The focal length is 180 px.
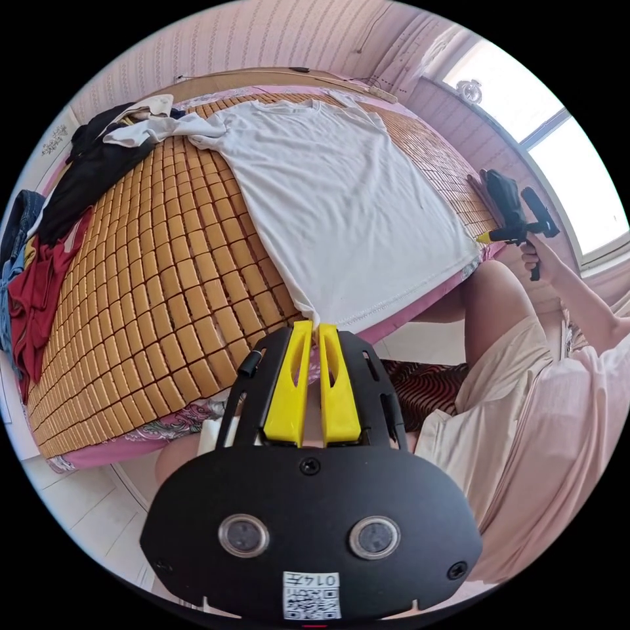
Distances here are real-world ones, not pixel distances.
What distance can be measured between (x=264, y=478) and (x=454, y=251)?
454 mm

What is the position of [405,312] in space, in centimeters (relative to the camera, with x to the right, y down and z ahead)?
(13.6, -1.2, 26.8)

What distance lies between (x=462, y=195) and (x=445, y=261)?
1.391 ft

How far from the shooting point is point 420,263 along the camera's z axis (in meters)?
0.275

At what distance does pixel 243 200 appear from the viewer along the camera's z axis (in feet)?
0.740

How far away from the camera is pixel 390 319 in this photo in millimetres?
258

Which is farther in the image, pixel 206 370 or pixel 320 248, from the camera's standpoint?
pixel 320 248

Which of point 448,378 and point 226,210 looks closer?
point 226,210

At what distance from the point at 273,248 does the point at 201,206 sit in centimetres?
13.9

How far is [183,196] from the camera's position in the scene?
200 mm

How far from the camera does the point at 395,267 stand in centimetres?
25.9

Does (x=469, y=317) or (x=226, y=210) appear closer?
(x=226, y=210)

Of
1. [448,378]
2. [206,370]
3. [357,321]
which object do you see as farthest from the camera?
[448,378]

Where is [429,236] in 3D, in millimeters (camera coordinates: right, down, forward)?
(216, -162, 298)

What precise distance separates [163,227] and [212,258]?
0.106m

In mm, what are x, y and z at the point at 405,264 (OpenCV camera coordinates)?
(137, -87, 265)

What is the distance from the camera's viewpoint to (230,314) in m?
0.195

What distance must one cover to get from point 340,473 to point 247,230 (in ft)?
0.858

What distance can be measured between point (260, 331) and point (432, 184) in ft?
1.878

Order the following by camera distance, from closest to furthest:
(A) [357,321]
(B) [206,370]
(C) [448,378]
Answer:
(B) [206,370], (A) [357,321], (C) [448,378]

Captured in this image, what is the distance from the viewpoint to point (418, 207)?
0.311 meters

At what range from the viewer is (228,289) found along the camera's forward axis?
0.199 meters

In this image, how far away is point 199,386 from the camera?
6.71 inches
